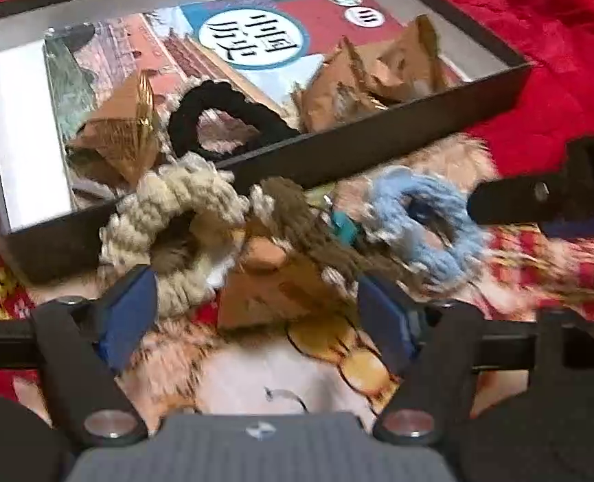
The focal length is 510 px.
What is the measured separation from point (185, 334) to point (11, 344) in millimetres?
130

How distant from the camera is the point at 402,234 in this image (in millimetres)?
218

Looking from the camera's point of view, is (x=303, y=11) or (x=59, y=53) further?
(x=303, y=11)

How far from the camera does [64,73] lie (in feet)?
0.972

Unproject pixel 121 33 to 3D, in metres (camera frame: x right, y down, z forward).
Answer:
(-0.125, -0.146, 0.327)

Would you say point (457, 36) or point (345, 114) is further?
point (457, 36)

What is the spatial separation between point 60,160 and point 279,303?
15.0 centimetres

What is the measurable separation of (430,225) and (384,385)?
91 mm

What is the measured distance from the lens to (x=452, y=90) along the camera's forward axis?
0.268 meters

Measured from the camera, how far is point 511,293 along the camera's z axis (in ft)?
0.770

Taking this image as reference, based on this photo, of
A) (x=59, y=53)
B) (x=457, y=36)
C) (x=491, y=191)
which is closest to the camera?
(x=491, y=191)

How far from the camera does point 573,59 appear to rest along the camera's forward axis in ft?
1.212

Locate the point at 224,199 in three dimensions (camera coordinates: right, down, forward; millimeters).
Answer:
(-30, -17, 206)

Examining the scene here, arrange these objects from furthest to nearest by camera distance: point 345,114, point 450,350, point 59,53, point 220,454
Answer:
1. point 59,53
2. point 345,114
3. point 450,350
4. point 220,454

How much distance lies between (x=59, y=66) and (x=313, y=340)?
0.242 meters

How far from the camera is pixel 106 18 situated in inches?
13.21

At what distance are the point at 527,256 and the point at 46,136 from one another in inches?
10.75

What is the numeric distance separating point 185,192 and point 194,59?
0.160 m

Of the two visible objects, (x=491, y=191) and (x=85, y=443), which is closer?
(x=85, y=443)

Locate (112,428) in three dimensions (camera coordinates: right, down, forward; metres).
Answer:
(-0.024, 0.026, 0.063)

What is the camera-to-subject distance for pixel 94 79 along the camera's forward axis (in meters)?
0.296

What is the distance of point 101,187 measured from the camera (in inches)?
8.89

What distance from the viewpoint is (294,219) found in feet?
0.642
